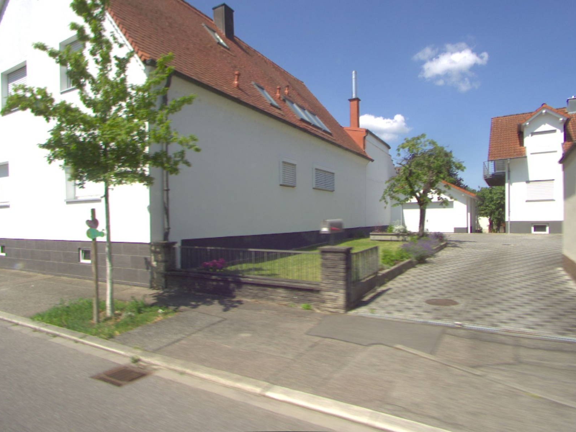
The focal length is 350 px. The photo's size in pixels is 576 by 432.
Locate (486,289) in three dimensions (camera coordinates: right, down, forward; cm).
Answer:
(385, 138, 686)

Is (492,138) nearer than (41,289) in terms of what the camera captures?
No

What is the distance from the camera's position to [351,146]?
18.6 metres

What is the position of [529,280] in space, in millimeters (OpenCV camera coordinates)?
(5261, 1348, 7715)

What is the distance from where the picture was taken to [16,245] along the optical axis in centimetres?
1097

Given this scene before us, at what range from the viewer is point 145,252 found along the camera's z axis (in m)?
7.84

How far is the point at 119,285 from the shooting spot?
26.7 ft

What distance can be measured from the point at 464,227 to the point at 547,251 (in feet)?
35.2

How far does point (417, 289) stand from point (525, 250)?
28.9 feet

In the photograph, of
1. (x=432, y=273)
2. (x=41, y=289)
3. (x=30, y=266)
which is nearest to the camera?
(x=41, y=289)

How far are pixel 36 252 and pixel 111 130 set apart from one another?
7130mm

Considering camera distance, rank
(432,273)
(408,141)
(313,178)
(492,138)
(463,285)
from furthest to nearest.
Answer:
(492,138) > (313,178) > (408,141) > (432,273) > (463,285)

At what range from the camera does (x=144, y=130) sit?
5.71 metres

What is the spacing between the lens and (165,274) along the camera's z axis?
7.57 metres

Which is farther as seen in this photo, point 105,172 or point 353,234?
point 353,234

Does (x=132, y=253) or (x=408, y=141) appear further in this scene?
(x=408, y=141)

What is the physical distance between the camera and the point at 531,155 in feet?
71.9

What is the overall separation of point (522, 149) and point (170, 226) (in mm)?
22733

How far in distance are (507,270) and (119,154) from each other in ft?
30.7

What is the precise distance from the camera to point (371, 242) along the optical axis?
49.9ft

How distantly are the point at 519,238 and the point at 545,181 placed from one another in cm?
519

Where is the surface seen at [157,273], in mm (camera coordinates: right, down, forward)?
(-2851, 1213, 7693)

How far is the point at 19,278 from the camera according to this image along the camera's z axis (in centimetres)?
958
